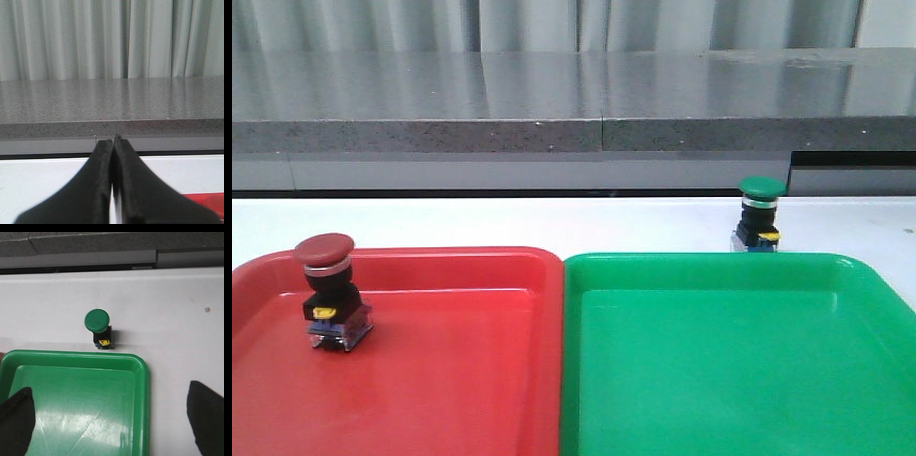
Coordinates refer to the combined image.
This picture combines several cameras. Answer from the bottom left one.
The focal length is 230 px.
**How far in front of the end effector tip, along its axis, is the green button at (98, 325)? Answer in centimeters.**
~22.4 centimeters

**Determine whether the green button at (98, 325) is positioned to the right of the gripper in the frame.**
no

